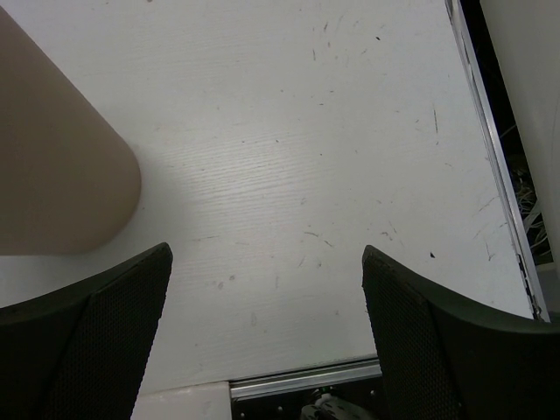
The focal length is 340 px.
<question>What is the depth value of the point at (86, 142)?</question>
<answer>268 mm or so.</answer>
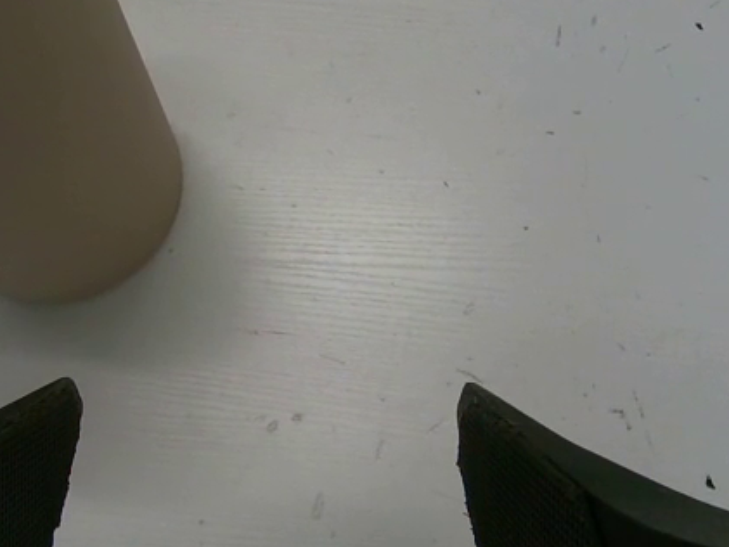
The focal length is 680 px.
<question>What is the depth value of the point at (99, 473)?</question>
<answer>377 mm or so.</answer>
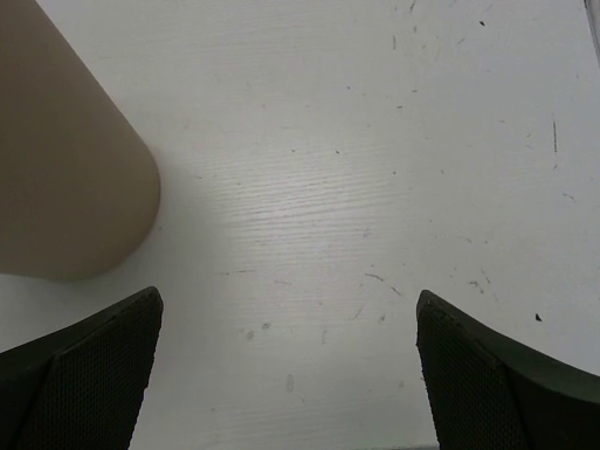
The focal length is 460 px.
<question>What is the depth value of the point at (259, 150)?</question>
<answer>428 mm or so.</answer>
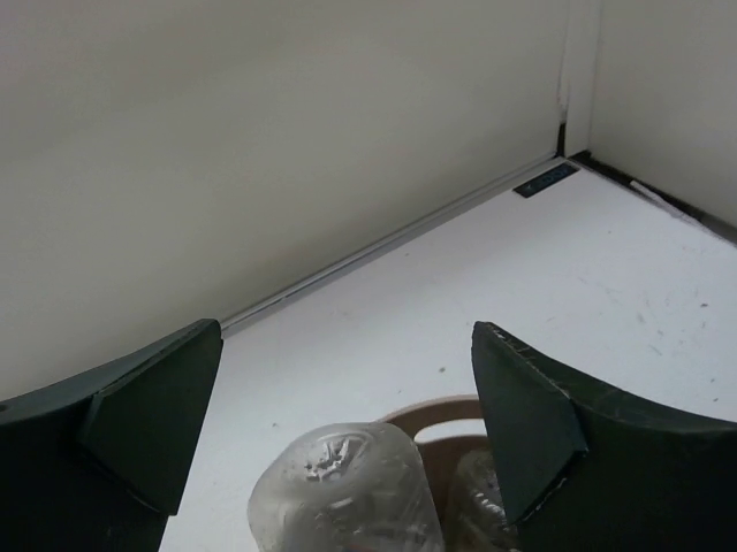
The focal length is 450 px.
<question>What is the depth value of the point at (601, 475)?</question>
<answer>68 mm or so.</answer>
